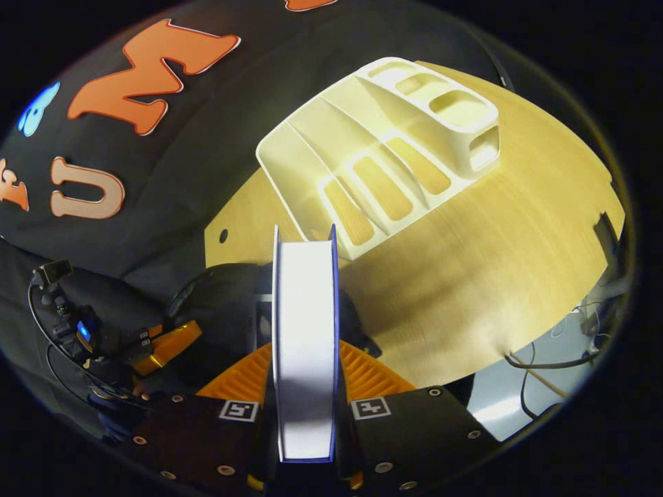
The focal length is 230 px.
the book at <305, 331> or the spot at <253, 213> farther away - the spot at <253, 213>
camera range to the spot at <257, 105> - 42cm
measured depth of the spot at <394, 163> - 39cm
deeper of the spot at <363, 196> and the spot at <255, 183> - the spot at <255, 183>
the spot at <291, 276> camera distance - 11cm
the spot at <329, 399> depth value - 9cm
